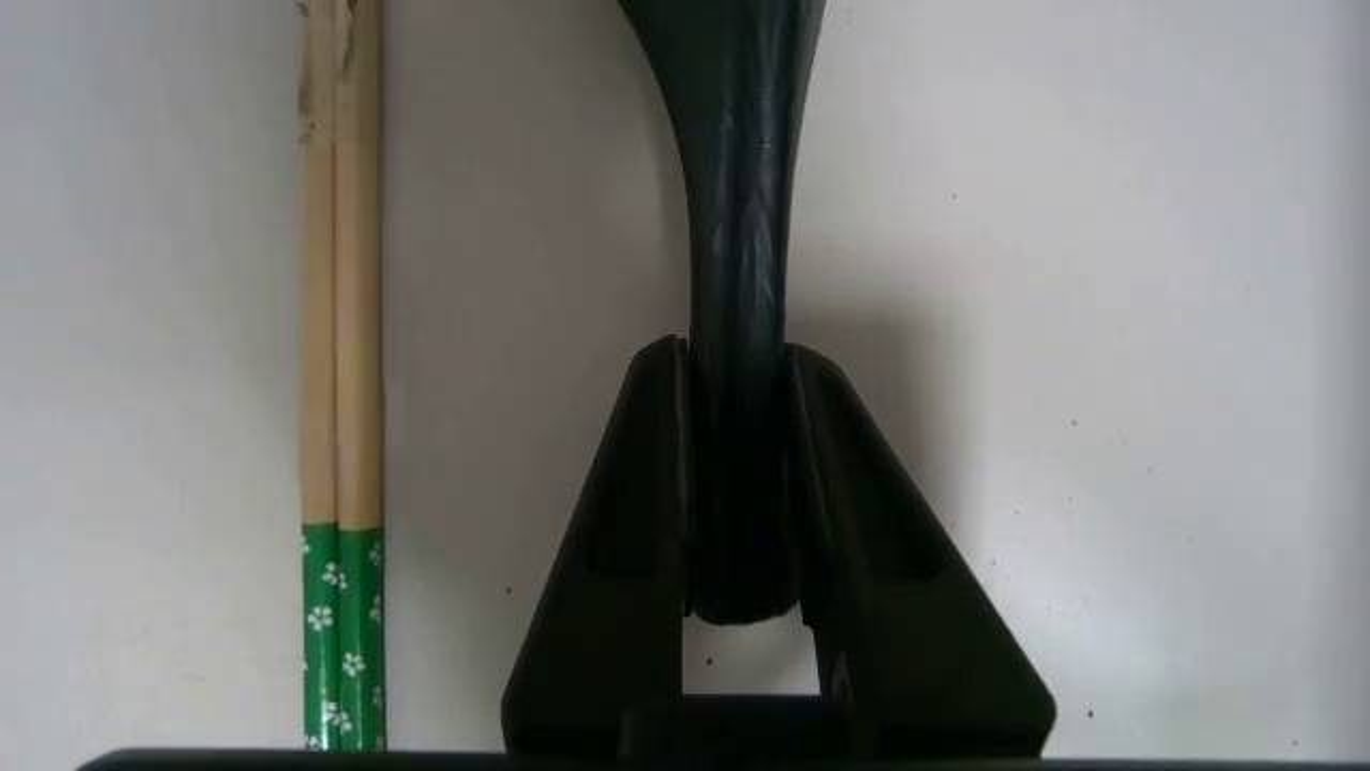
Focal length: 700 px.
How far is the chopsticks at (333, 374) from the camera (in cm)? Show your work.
Physical span: about 1.2 cm
Endpoints: (305, 374), (383, 374)
Apparent span = 383 - 305 = 78 px
Depth = focal length * physical span / apparent span = 700 * 1.2 / 78 = 10.8 cm
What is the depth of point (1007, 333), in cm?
12.5
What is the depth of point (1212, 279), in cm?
12.5
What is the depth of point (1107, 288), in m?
0.125
